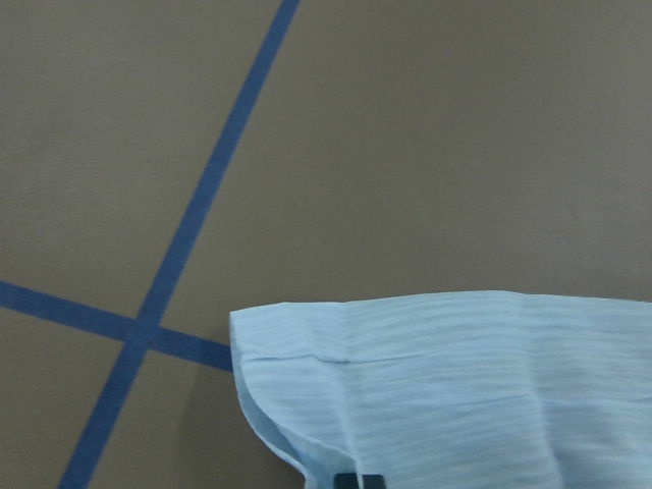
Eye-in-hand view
In this photo, does the spot at pixel x=373, y=119 lie less than 60 cm from the point the shot was taken from?
Answer: yes
Okay, the spot at pixel x=210, y=105 versus the spot at pixel x=3, y=275: which one's closer to the camera?
Answer: the spot at pixel x=3, y=275
depth check: the spot at pixel x=509, y=161 vs the spot at pixel x=17, y=417, which is farther
Answer: the spot at pixel x=509, y=161
How far does the camera sit from the spot at pixel x=80, y=106?
Answer: around 23.2 cm
Find the depth of the spot at pixel x=249, y=46.
Answer: around 26.3 cm
